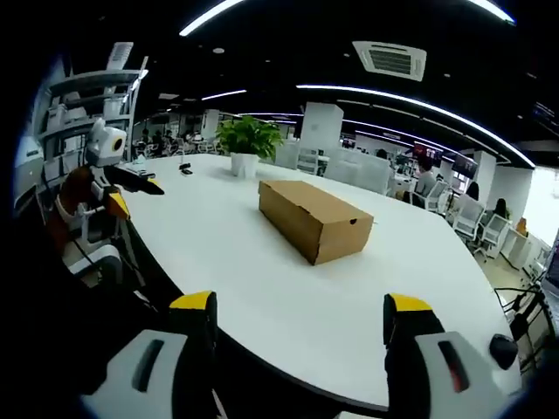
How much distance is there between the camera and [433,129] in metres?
4.239

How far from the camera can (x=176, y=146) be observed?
4.639 meters

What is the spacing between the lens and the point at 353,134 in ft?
16.666

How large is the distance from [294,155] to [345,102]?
162.42 inches

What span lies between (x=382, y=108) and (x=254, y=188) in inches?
219.34

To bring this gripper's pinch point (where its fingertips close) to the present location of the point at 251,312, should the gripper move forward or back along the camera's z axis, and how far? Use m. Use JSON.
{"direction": "forward", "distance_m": 0.099}

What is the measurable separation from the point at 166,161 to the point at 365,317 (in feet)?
5.273

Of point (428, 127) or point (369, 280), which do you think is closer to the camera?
point (369, 280)

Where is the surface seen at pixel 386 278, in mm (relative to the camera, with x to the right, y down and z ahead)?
(198, 138, 335)

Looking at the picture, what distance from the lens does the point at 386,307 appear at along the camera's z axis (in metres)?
0.091

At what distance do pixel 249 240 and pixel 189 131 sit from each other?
6.312m

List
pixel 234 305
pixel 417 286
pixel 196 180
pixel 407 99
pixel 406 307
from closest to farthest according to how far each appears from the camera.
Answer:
pixel 406 307, pixel 234 305, pixel 417 286, pixel 196 180, pixel 407 99

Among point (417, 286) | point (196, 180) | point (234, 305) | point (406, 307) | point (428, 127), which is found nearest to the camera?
point (406, 307)

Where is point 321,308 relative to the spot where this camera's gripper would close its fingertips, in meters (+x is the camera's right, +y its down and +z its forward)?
(0.033, 0.091, 0.124)

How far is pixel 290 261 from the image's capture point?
1.165ft

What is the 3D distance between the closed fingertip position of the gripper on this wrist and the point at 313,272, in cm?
21.4

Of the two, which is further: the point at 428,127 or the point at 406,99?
the point at 428,127

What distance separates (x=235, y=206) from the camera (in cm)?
56.8

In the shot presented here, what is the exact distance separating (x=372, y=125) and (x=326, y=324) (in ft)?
19.591

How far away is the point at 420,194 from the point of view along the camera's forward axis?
2346mm

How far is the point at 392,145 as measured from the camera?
15.840 ft

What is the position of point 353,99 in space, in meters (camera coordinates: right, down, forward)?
(1.795, -3.355, 4.483)

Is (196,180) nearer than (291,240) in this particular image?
No

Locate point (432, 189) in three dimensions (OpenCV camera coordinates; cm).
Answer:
(215.8, -35.8, 221.3)

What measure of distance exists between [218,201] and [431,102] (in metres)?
4.580

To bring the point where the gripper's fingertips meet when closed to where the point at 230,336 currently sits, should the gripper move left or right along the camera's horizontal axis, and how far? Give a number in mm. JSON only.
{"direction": "left", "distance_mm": 89}

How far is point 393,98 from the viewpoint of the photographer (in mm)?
3425
